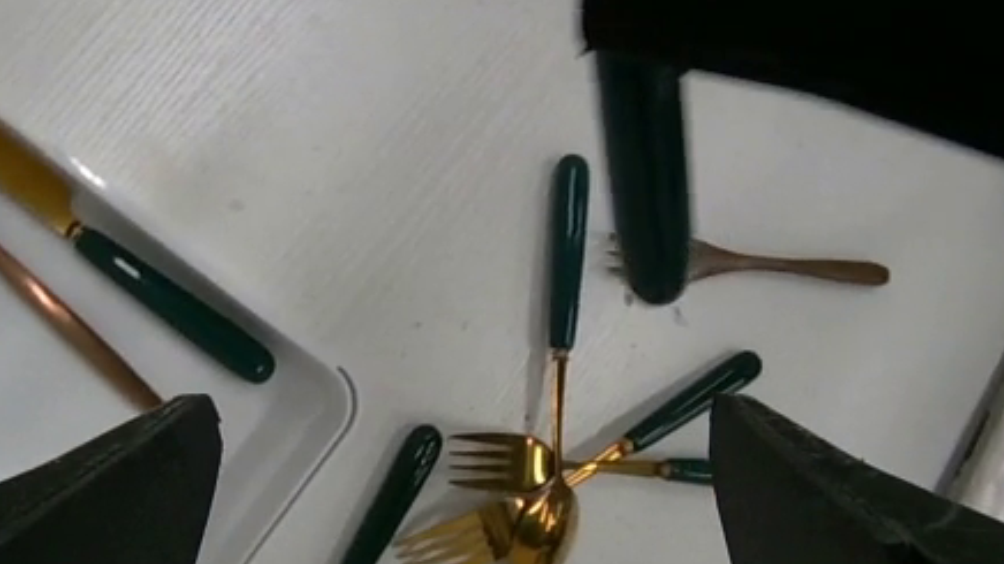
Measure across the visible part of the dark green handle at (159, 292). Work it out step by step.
True size ≈ 8.3 cm
Endpoints: (77, 230), (270, 375)
Apparent size = √((270 - 77)² + (375 - 230)²) = 241 px
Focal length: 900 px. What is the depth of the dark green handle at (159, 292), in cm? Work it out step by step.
Distance from the camera = focal length · true size / apparent size = 900 · 8.3 / 241 = 31.0 cm
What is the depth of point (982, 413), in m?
0.488
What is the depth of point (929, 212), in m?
0.473
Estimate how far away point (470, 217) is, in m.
0.376
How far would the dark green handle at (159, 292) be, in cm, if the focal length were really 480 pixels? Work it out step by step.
Distance from the camera = focal length · true size / apparent size = 480 · 8.3 / 241 = 16.5 cm
